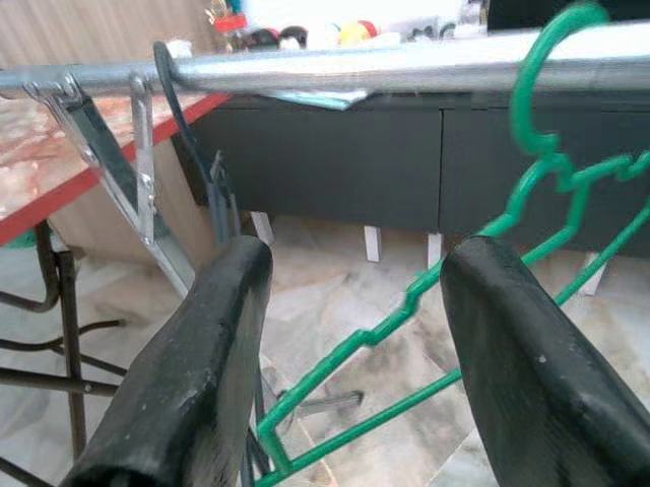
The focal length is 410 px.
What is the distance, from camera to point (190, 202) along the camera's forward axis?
3.957ft

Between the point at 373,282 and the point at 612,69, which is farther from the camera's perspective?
the point at 373,282

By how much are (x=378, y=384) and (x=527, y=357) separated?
0.912m

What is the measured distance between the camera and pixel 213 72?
0.618ft

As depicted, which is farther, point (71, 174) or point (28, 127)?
point (28, 127)

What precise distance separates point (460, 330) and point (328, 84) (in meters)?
0.119

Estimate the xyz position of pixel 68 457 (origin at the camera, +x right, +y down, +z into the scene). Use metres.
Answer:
(-0.558, 0.456, 0.883)

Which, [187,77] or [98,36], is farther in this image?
[98,36]

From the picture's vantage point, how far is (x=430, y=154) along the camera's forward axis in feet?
2.812

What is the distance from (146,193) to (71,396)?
55.6 centimetres

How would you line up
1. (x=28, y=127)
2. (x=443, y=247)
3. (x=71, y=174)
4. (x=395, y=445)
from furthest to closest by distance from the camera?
(x=443, y=247) > (x=395, y=445) > (x=28, y=127) > (x=71, y=174)

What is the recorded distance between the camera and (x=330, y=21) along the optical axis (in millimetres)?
1144

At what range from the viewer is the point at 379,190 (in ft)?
3.140

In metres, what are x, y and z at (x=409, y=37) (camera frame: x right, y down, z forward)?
(0.224, -0.559, 1.081)

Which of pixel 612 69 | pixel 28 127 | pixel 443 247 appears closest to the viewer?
pixel 612 69

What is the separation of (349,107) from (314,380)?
30.13 inches

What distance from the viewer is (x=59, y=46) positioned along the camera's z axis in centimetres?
87.2

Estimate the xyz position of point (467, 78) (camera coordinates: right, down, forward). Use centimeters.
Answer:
(4.9, -5.8, 13.9)

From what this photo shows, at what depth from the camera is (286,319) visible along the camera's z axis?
3.649ft

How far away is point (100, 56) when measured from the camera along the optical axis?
3.052 feet

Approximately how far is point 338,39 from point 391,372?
2.826ft

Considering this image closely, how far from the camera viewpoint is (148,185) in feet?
1.032

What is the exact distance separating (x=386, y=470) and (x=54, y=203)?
733mm
